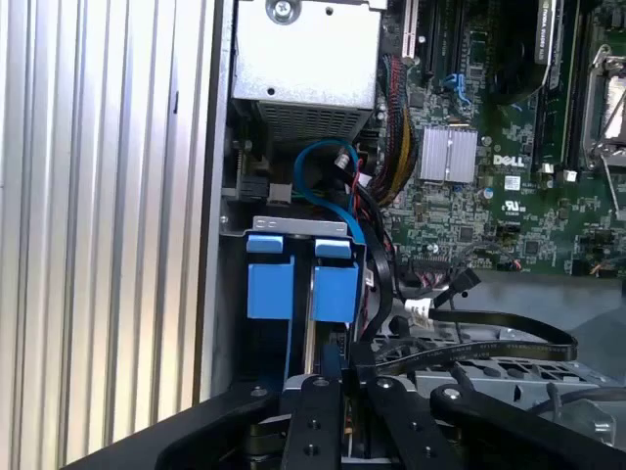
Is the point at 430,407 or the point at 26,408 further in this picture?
the point at 26,408

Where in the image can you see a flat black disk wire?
(508, 346)

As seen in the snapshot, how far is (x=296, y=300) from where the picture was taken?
0.629 ft

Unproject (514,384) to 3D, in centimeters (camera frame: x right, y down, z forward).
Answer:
(13.0, 9.4, 24.9)

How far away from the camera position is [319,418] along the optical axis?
0.09 m

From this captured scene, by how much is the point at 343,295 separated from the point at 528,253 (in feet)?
0.72

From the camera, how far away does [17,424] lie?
0.34 metres

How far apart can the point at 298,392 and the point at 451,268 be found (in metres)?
0.24

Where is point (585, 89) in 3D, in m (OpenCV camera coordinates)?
(0.222, -0.122, 0.313)

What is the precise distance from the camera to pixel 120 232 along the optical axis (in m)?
0.33

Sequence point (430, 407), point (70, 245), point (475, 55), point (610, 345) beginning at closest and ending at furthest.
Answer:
point (430, 407), point (610, 345), point (475, 55), point (70, 245)

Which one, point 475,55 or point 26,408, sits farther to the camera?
point 26,408

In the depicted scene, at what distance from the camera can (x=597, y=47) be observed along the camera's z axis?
315mm

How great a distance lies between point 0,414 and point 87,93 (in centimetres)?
28.8

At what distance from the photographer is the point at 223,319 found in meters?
0.21

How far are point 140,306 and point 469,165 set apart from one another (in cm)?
30.2

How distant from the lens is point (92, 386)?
0.34m

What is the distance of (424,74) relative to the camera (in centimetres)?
30.5

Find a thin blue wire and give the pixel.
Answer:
(300, 173)
